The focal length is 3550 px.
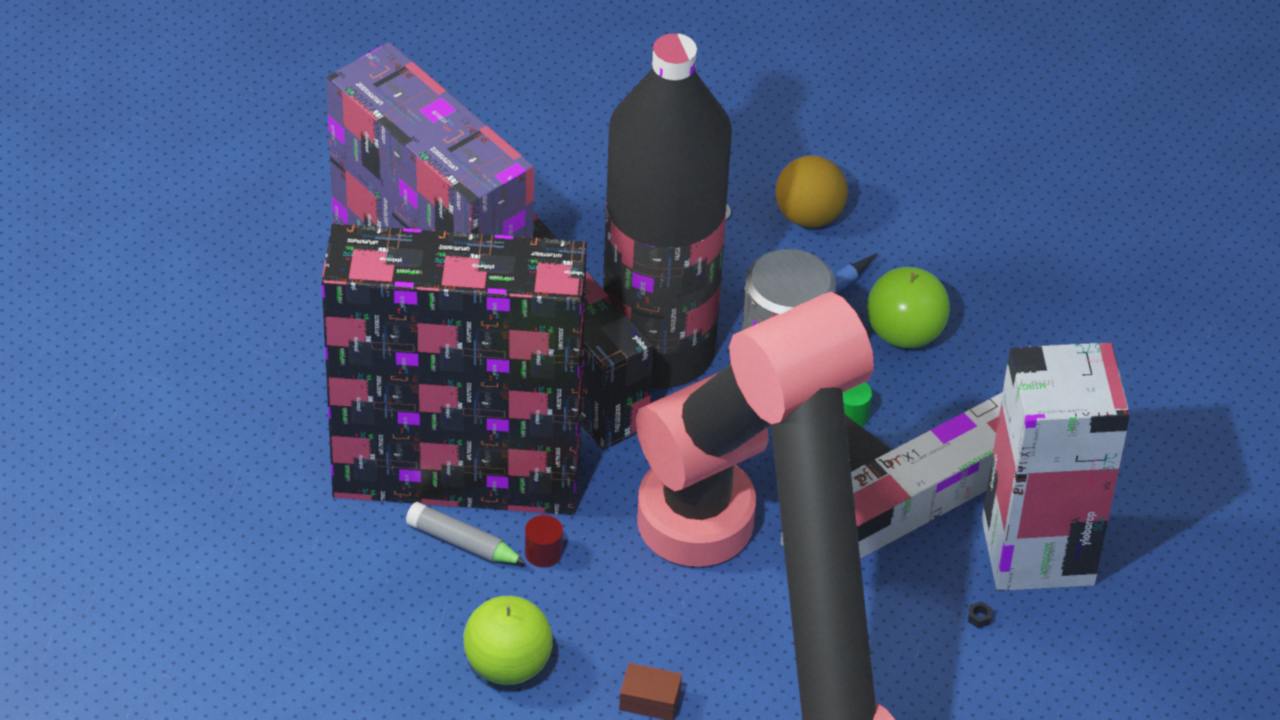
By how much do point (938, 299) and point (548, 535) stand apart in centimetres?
36.4

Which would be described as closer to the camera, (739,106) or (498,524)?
(498,524)

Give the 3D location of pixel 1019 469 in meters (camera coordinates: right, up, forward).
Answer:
(0.263, -0.076, 2.457)

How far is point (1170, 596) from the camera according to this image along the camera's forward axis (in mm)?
2562

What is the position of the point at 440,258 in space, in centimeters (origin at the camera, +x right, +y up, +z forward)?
(-13.7, 7.0, 244.0)

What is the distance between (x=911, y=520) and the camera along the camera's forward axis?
2.58m

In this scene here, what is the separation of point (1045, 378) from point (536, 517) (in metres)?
0.39

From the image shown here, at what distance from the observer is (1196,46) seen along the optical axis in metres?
2.95

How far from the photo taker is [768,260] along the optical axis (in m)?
2.60

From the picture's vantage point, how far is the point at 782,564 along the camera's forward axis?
2570 mm

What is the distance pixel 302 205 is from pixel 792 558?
657 mm

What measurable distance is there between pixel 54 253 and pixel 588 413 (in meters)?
0.45

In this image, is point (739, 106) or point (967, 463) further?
point (739, 106)

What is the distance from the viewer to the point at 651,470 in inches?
101.63

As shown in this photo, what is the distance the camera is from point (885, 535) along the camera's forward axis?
2.58m

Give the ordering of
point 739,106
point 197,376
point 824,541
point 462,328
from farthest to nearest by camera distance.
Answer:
point 739,106, point 197,376, point 462,328, point 824,541

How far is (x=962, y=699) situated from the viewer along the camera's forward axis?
8.186ft
